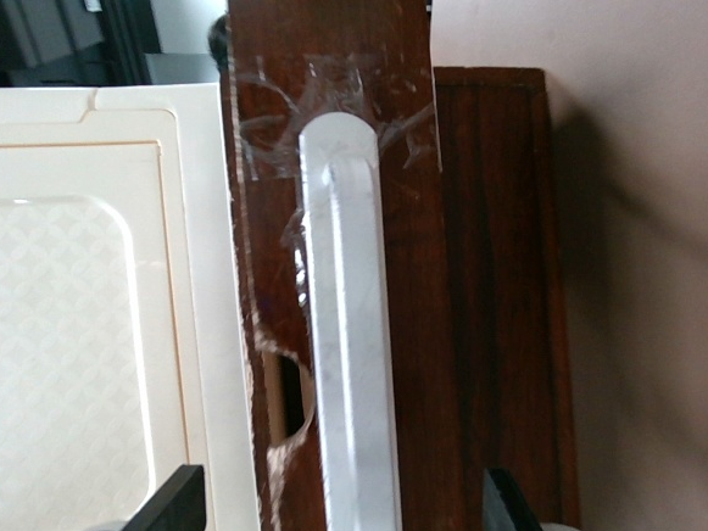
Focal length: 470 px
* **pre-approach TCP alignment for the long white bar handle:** right by 0.003 metres and up by 0.034 metres
